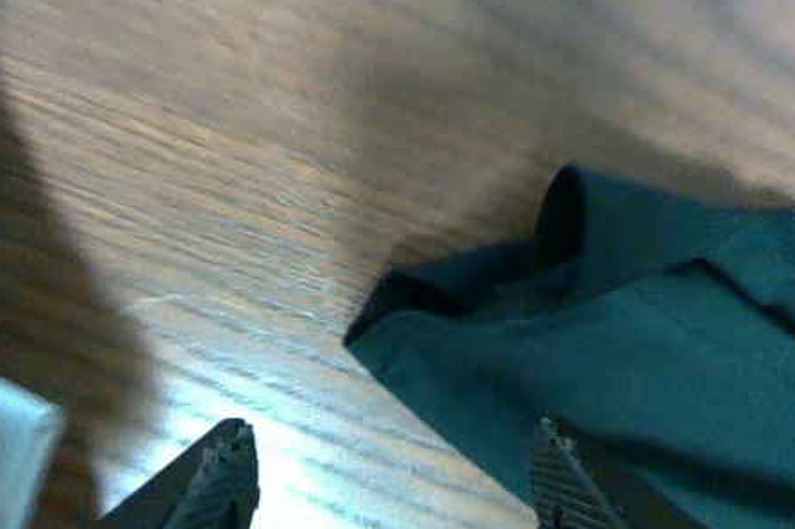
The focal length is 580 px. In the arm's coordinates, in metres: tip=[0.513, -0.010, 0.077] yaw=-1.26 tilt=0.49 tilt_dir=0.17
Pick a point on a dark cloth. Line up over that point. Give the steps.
Dark cloth: pixel (699, 327)
Spot straight below the gripper: (372, 359)
Error right in the picture: about 0.104 m
Error up in the picture: about 0.010 m
Picture right, in the arm's axes = (cos(yaw), sin(yaw)) = (cos(-1.26), sin(-1.26)) = (0.306, -0.952)
Picture up, in the arm's axes = (-sin(yaw), cos(yaw)) = (0.952, 0.306)
Move = error right * picture right + error up * picture up = 0.104 * (0.306, -0.952) + 0.010 * (0.952, 0.306) = (0.041, -0.096) m
Goal = tip + move = (0.513, -0.010) + (0.041, -0.096) = (0.554, -0.106) m
Length of the move = sqrt(0.041^2 + (-0.096)^2) = 0.104 m
Lined up to begin with (within 0.02 m)? 0.104 >= 0.02, so no
